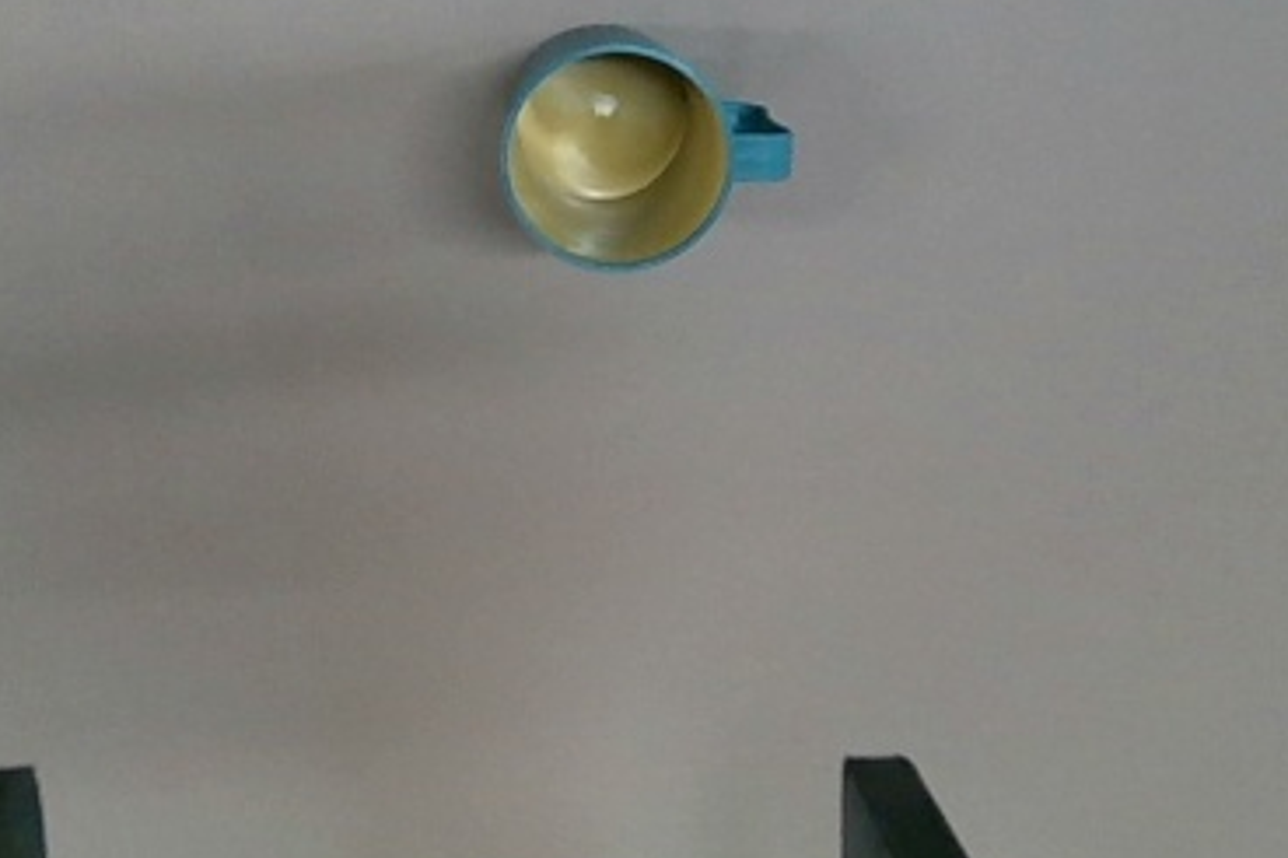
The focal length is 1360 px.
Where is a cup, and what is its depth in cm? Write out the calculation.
Location: (621, 148)
Endpoints: (568, 261), (688, 67)
Size in pixels = √((688 − 568)² + (261 − 67)²) = 228 px
Real size ≈ 9.4 cm
Distance from the camera = focal length × real size ÷ size in pixels = 1360 × 9.4 ÷ 228 = 56.1 cm
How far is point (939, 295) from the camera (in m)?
0.59
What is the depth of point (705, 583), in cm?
63.3
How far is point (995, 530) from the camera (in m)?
0.62
